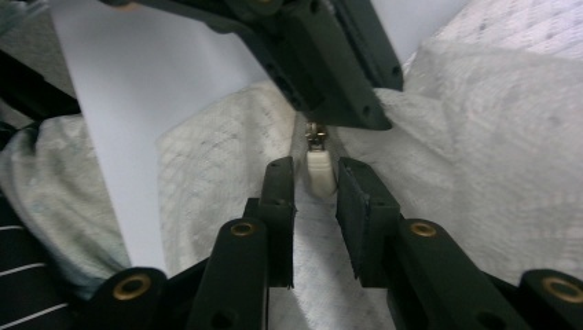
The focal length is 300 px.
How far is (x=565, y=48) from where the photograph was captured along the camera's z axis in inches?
4.14

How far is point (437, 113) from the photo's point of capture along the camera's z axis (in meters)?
0.109

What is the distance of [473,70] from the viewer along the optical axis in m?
0.111

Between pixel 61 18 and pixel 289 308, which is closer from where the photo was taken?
pixel 289 308

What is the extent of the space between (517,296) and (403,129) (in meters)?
0.066

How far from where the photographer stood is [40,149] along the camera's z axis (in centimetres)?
20.2

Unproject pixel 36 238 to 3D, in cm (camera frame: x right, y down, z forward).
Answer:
(-16.2, 4.6, 18.9)

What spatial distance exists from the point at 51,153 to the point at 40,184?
0.91 inches

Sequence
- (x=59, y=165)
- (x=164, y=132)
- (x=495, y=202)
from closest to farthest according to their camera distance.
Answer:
(x=495, y=202), (x=164, y=132), (x=59, y=165)

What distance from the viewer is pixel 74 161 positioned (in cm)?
20.0

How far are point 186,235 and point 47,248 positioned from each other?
0.130 m

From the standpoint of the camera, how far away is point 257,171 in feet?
0.387

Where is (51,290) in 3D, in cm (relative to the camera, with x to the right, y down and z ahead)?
(-14.3, 7.5, 17.7)

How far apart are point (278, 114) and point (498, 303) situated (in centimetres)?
9.6

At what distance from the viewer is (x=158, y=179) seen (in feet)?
0.449

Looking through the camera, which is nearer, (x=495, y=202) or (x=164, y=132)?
(x=495, y=202)

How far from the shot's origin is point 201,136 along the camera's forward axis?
133 mm

